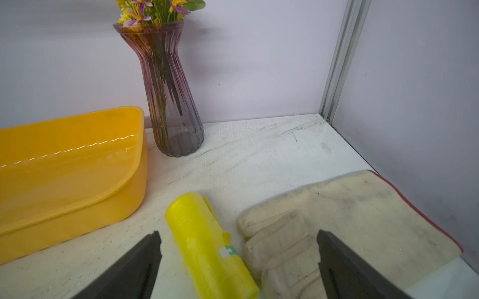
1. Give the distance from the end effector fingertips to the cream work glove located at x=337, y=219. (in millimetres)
195 mm.
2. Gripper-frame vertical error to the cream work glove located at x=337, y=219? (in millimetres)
Down by 98 mm.
